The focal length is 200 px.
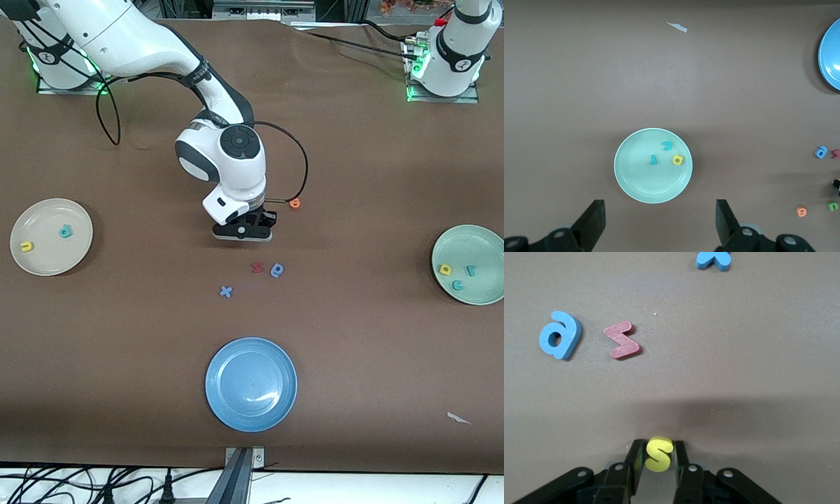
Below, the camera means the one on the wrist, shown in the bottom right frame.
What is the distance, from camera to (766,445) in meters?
0.156

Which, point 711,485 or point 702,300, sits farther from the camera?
point 702,300

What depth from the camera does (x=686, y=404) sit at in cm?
15.8

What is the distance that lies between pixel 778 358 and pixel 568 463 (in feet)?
0.609

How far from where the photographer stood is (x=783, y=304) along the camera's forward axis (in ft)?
0.502

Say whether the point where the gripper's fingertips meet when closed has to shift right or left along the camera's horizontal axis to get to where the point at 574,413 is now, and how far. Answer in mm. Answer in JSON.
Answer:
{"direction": "left", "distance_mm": 68}

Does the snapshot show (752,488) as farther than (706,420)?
No

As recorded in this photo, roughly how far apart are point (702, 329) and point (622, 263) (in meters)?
0.081

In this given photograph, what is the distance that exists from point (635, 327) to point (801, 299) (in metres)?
0.128

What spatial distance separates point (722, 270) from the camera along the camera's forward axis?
0.506 ft

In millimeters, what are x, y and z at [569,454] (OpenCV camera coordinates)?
(-83, 61, 162)

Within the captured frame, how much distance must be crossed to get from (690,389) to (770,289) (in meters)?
0.097

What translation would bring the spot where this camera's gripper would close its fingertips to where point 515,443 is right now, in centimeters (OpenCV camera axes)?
(-11.7, -0.7, 0.0)

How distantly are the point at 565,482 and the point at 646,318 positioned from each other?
119mm

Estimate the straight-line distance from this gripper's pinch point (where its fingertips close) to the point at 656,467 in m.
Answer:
0.016

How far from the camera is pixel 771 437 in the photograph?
0.156 metres

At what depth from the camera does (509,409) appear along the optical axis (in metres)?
0.164

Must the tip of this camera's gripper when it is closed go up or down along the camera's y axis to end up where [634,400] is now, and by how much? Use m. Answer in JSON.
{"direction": "up", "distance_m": 0.043}

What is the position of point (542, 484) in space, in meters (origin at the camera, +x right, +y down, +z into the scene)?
(-0.107, 0.086, 0.164)

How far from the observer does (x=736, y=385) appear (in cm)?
15.6

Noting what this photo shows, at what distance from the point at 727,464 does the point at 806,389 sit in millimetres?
85

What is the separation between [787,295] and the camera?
0.153 m

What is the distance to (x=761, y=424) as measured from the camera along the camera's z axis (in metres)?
0.156

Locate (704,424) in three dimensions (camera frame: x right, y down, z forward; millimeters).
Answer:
(24, 35, 157)

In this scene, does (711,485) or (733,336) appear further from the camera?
(733,336)
